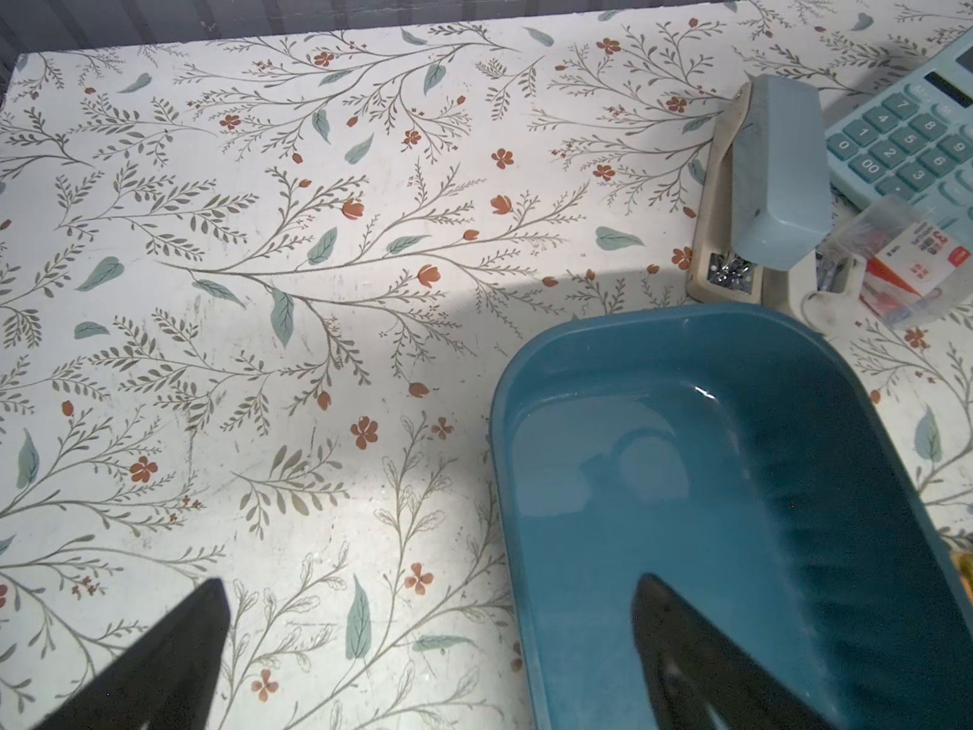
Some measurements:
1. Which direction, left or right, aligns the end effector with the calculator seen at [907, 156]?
right
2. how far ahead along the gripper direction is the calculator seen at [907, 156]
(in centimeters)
24.5 cm
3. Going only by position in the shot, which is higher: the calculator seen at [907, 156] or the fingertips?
the calculator seen at [907, 156]
